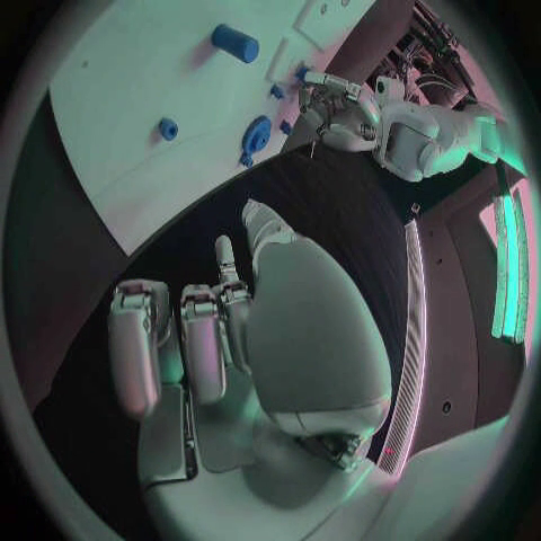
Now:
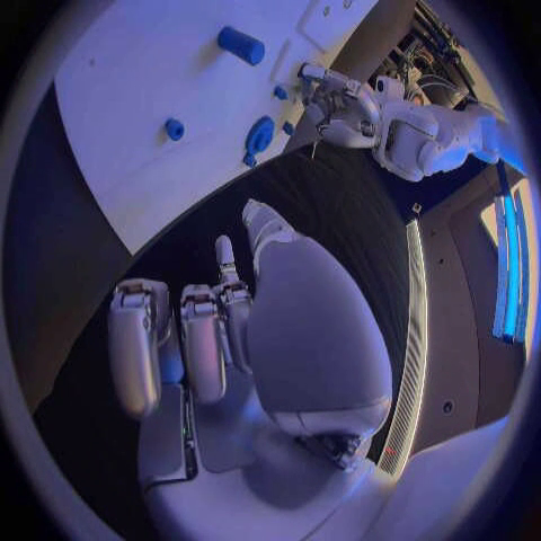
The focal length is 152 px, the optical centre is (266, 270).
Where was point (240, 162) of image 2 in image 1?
[237, 162]
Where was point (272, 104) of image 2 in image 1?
[268, 103]
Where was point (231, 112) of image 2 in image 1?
[226, 111]
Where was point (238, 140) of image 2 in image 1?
[234, 140]
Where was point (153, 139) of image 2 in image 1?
[146, 139]
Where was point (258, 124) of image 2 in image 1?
[254, 124]
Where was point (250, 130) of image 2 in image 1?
[247, 130]
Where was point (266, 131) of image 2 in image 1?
[263, 130]
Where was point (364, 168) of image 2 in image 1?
[363, 169]
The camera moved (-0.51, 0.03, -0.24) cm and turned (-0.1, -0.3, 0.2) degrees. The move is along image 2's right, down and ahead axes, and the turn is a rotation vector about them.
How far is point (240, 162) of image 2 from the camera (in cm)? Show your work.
Same point in image 1: (237, 162)
Lens distortion: too large to triangulate
Estimated depth ~ 25.7 cm
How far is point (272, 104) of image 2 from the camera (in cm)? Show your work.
Same point in image 1: (268, 103)
Lens distortion: too large to triangulate
Estimated depth ~ 18.6 cm
